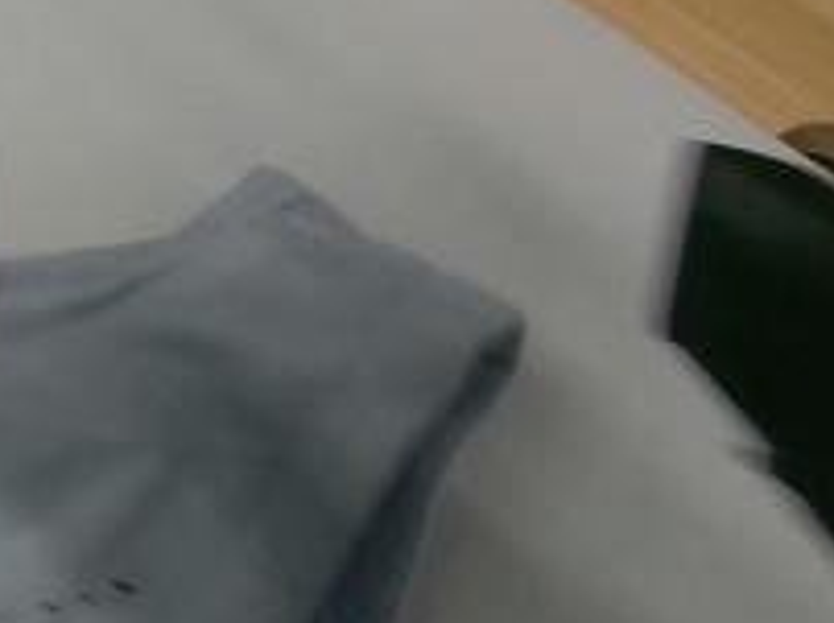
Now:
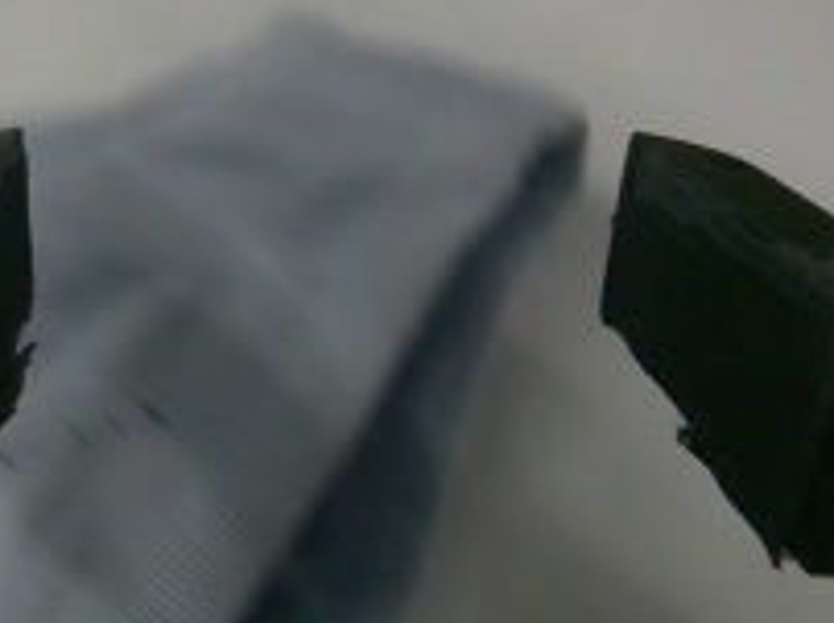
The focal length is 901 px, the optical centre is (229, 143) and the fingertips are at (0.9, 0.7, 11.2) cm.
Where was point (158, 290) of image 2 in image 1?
[127, 470]
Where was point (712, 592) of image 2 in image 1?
out of view
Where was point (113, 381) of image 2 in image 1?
[86, 561]
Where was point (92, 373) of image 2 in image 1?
[66, 552]
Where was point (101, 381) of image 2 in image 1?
[74, 561]
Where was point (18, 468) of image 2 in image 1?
out of view
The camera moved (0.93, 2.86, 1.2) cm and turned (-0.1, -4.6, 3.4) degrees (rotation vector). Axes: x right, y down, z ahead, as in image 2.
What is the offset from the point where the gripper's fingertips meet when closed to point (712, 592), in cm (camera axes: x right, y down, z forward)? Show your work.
Match in image 1: out of view, so can't triangulate
Depth: about 14.1 cm
Right of the camera = (x - centre x) * depth / focal length = (712 - 229) * 14.1 / 901 = 7.6 cm
Down from the camera = (y - centre y) * depth / focal length = (592 - 143) * 14.1 / 901 = 7.0 cm
Offset = (right, down, depth) - fingertips = (7.6, 7.0, 14.1) - (0.9, 0.7, 11.2) = (6.7, 6.3, 2.9) cm
Would closing now pinch that exact spot? no
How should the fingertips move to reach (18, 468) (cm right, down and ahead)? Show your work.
Match in image 1: out of view, so can't triangulate
Depth: about 13.7 cm
Right of the camera = (x - centre x) * depth / focal length = (18 - 229) * 13.7 / 901 = -3.2 cm
Down from the camera = (y - centre y) * depth / focal length = (468 - 143) * 13.7 / 901 = 4.9 cm
Offset = (right, down, depth) - fingertips = (-3.2, 4.9, 13.7) - (0.9, 0.7, 11.2) = (-4.1, 4.2, 2.5) cm
Would closing now pinch that exact spot? no
